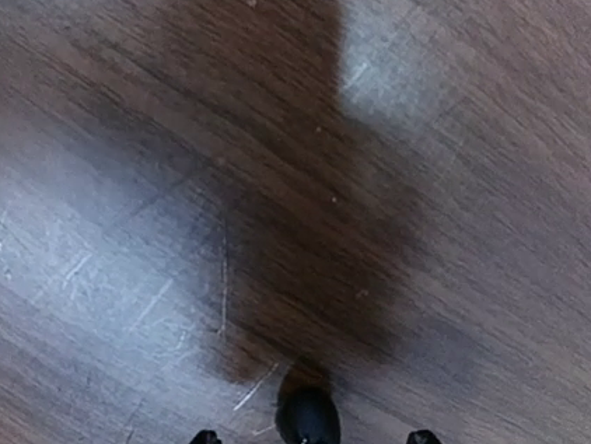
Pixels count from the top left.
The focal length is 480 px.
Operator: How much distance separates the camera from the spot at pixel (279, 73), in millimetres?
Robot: 90 mm
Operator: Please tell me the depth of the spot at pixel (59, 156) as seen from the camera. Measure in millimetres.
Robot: 94 mm
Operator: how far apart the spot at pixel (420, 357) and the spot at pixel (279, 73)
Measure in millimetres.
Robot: 74 mm
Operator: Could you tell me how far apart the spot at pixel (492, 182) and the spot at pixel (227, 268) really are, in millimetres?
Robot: 61 mm
